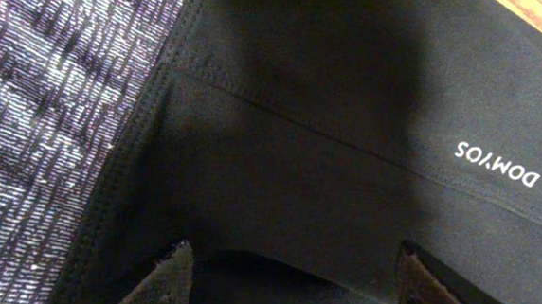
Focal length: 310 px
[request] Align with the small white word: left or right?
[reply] Measured against the claw, the small white word lies right.
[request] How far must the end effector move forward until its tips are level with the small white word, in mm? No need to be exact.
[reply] Looking down the gripper's axis, the fingertips are behind the small white word by 49 millimetres.
